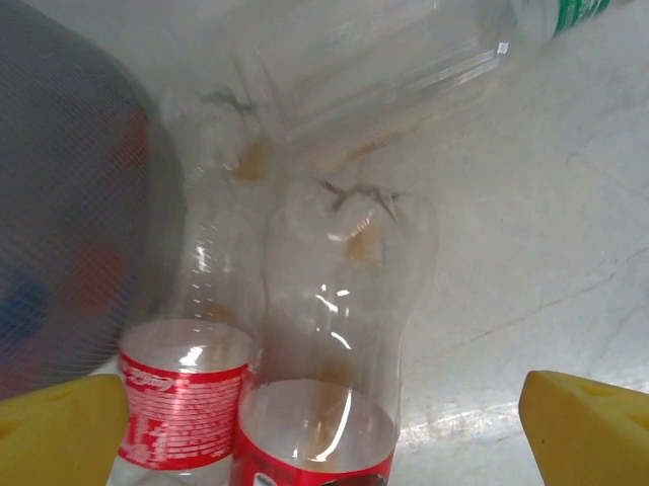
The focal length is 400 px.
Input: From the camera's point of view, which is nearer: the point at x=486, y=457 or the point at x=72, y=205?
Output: Closer: the point at x=72, y=205
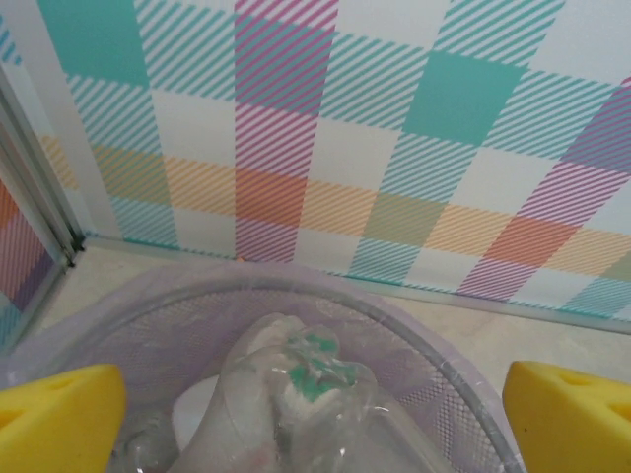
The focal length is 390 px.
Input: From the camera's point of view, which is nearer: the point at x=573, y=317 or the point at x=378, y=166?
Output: Closer: the point at x=378, y=166
